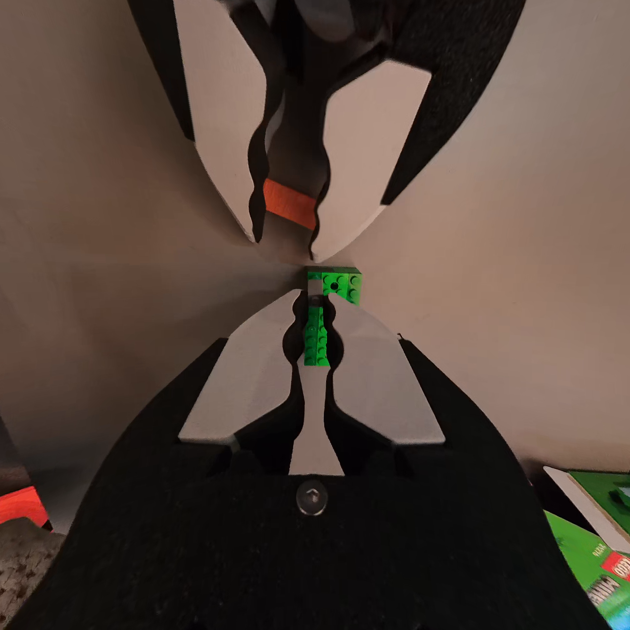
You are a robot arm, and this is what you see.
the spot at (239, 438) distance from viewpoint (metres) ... 0.063
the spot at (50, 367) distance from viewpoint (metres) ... 0.186
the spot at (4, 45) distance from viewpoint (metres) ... 0.120
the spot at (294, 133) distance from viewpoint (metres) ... 0.140
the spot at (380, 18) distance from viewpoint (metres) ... 0.066
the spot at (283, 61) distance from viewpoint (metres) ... 0.083
